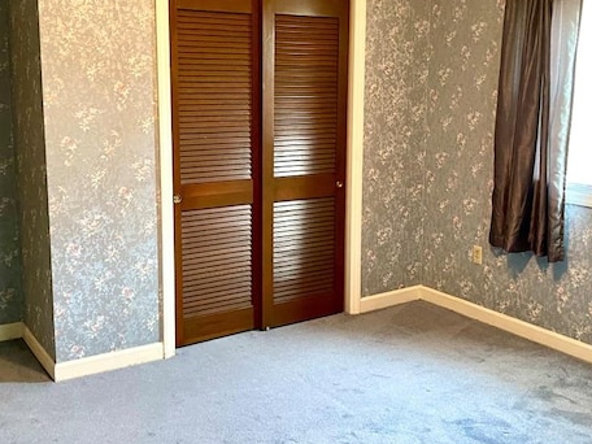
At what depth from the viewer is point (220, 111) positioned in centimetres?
383

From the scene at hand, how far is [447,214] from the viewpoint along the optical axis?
14.7 feet

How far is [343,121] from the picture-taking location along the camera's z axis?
4.28m

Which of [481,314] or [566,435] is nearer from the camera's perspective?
[566,435]

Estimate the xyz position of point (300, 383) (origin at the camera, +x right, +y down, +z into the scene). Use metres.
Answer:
(0.02, 0.80, 3.50)

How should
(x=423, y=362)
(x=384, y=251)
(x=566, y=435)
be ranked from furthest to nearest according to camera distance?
(x=384, y=251), (x=423, y=362), (x=566, y=435)

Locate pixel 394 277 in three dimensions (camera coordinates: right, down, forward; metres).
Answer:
(0.65, 0.37, 4.64)

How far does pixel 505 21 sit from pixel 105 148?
228 cm

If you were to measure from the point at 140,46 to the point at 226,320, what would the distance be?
1.63m

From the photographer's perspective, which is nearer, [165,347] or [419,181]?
[165,347]

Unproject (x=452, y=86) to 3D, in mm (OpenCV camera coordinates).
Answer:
(983, -852, 4306)

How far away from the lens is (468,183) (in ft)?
14.1

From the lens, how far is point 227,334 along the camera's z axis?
13.5 feet

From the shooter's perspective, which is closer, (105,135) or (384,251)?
(105,135)

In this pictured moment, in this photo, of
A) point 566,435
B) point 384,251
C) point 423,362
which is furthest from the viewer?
point 384,251

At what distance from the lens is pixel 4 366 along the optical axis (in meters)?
3.71

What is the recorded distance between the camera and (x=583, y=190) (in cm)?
362

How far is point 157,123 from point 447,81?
6.14 ft

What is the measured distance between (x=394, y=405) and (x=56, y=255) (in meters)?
1.78

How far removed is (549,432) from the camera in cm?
301

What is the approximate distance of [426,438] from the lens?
2.99 metres

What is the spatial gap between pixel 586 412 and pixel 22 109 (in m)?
3.16

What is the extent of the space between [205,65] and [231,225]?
3.00 ft
